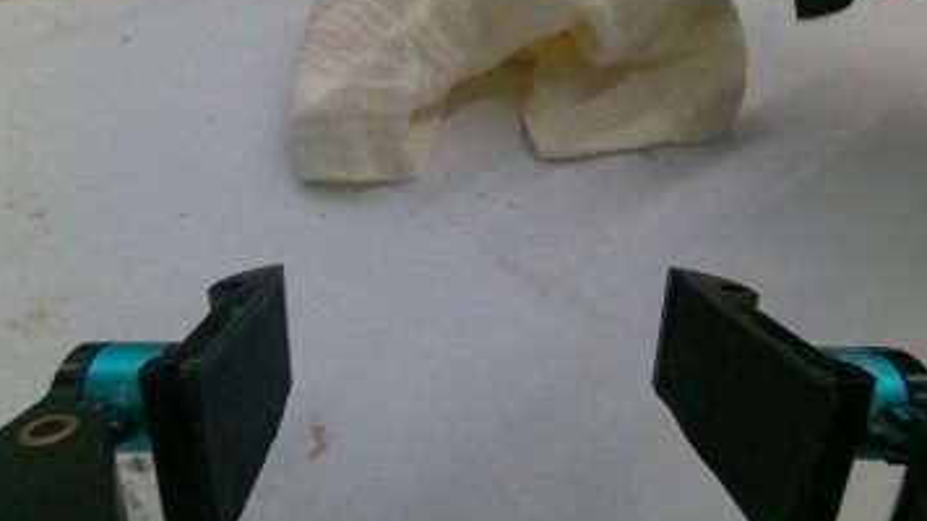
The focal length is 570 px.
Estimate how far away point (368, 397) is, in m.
0.171
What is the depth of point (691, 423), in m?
0.093
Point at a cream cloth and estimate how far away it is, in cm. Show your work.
Location: (628, 35)
Edges: (295, 72), (743, 72)
Apparent span = 743 − 295 = 448 px
True span ≈ 20.1 cm
Distance from the camera = focal length × true span / apparent span = 570 × 20.1 / 448 = 25.6 cm
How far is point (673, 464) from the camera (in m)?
0.160
